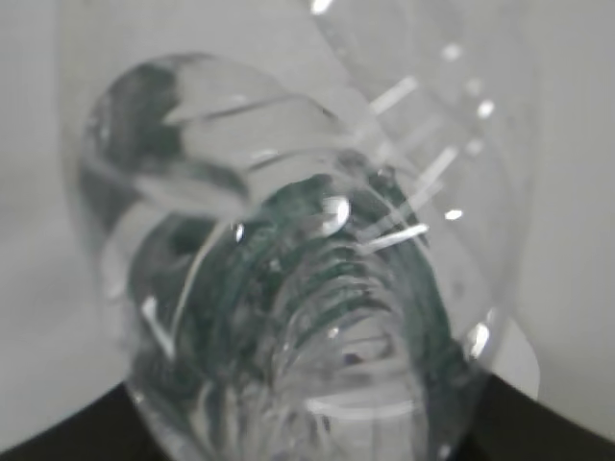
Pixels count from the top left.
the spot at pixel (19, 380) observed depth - 20.1 centimetres
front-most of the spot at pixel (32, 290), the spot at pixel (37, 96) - the spot at pixel (32, 290)
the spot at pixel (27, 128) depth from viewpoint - 24.5 centimetres
